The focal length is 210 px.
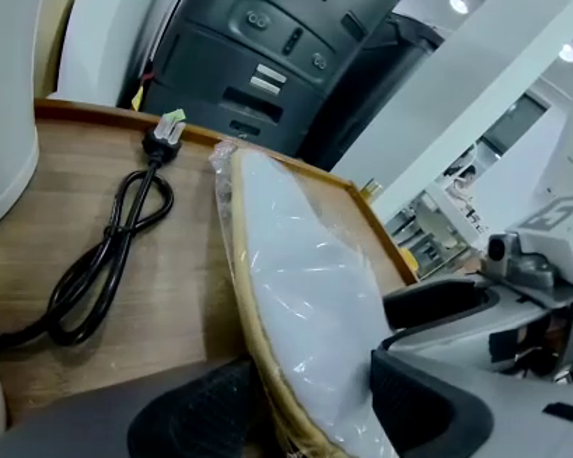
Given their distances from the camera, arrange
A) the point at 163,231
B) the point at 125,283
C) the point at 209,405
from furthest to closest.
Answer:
the point at 163,231
the point at 125,283
the point at 209,405

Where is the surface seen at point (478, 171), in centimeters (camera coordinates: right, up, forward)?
(477.4, 163.3, 407.1)

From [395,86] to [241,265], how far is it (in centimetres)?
109.7

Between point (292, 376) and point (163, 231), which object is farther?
point (163, 231)

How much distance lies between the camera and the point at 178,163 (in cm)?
18.6

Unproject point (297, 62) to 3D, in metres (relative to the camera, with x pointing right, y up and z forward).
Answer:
(0.020, 0.506, 0.564)

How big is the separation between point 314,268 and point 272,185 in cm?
6.4

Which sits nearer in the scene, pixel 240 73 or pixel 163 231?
pixel 163 231

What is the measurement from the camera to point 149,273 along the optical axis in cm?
11.5

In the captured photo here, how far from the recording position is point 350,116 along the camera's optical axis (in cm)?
92.7

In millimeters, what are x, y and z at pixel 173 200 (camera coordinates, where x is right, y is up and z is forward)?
(-86, 22, 154)

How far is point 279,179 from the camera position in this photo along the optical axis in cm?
15.1

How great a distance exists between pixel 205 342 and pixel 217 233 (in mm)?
81

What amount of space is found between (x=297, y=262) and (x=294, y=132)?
77.1 cm

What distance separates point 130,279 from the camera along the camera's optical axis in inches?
4.20

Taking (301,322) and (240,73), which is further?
(240,73)

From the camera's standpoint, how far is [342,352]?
8.8cm

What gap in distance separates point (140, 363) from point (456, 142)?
830 mm

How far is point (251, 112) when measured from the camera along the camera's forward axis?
2.144 feet

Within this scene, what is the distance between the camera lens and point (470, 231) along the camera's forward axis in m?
0.568

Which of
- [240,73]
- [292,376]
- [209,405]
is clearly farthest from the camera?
[240,73]

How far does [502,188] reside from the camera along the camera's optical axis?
3460 millimetres
